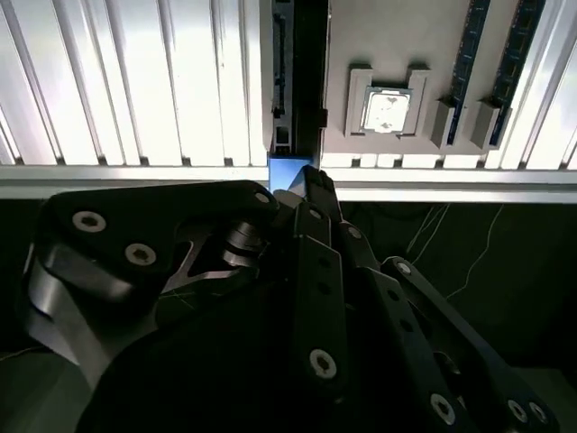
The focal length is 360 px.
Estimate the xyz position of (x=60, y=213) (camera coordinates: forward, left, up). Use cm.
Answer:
(7.0, 4.5, 0.0)

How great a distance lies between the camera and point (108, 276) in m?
0.067

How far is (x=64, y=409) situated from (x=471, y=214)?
5.731ft

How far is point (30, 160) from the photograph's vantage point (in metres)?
0.332

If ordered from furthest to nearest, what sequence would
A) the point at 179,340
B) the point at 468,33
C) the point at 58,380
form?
the point at 58,380 > the point at 468,33 > the point at 179,340

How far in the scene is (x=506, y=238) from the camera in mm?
1428

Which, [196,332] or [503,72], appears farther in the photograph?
[503,72]

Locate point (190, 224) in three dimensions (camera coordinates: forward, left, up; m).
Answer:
(0.092, 0.025, -0.002)

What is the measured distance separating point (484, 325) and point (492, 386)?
191.6cm

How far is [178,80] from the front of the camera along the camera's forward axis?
0.974ft

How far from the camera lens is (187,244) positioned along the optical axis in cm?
9.8

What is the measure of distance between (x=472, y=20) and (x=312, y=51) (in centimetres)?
18.6

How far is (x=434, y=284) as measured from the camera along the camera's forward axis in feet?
5.061

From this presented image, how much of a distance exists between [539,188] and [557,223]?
133.1 centimetres

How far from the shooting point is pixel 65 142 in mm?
324

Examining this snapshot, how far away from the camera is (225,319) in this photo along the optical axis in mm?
74

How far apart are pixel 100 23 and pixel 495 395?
13.09 inches

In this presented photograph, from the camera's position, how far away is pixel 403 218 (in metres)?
1.359

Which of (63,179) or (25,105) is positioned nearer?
(25,105)

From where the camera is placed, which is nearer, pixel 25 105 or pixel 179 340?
pixel 179 340

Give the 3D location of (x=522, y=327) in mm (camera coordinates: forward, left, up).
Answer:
(1720, -1146, -546)

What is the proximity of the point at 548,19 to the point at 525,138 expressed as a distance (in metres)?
0.096

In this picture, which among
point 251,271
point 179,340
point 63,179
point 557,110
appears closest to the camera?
point 179,340
